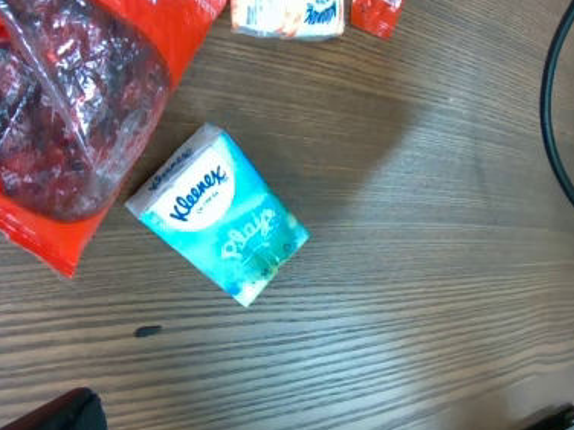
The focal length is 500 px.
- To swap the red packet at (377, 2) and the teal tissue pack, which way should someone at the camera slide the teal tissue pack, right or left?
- right
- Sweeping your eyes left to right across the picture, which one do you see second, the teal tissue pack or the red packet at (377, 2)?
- the red packet
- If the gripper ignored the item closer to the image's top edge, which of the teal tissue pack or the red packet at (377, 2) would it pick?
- the teal tissue pack
